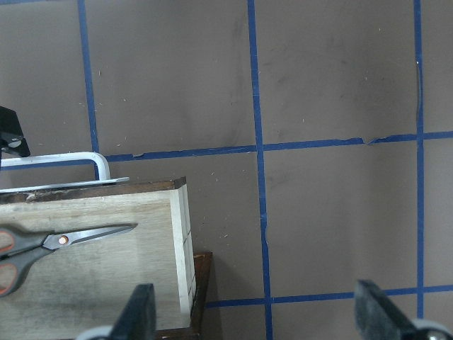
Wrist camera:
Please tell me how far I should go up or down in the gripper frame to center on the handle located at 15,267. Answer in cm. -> down by 7.2 cm
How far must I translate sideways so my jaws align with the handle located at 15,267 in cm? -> left by 25.4 cm
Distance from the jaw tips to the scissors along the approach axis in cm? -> around 20.0 cm
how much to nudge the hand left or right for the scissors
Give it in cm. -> left by 24.2 cm
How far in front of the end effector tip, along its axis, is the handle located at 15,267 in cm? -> around 20.0 cm
